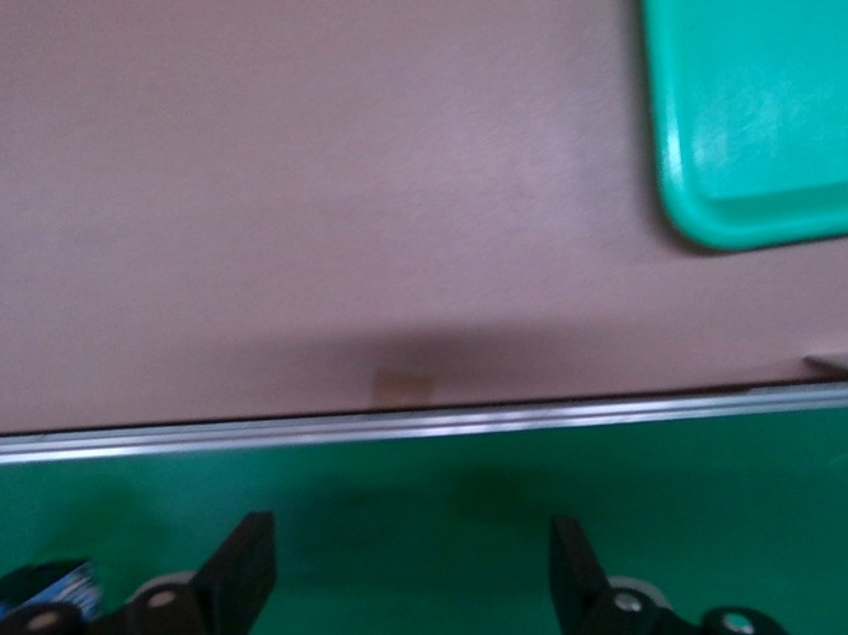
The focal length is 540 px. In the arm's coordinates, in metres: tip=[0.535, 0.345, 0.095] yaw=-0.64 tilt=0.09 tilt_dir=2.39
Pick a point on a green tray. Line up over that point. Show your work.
Green tray: pixel (774, 91)
Spot straight below the gripper: (429, 495)
Error right in the picture ~ 0.146 m
Error up in the picture ~ 0.156 m
Picture right, in the arm's axes = (cos(yaw), sin(yaw)) = (cos(-0.64), sin(-0.64)) = (0.802, -0.597)
Picture up, in the arm's axes = (-sin(yaw), cos(yaw)) = (0.597, 0.802)
Move = error right * picture right + error up * picture up = 0.146 * (0.802, -0.597) + 0.156 * (0.597, 0.802) = (0.210, 0.038) m
Goal = tip + move = (0.535, 0.345) + (0.210, 0.038) = (0.745, 0.383) m
Distance to move = sqrt(0.210**2 + 0.038**2) = 0.213 m
Lined up to begin with (within 0.02 m)? 0.213 >= 0.02, so no
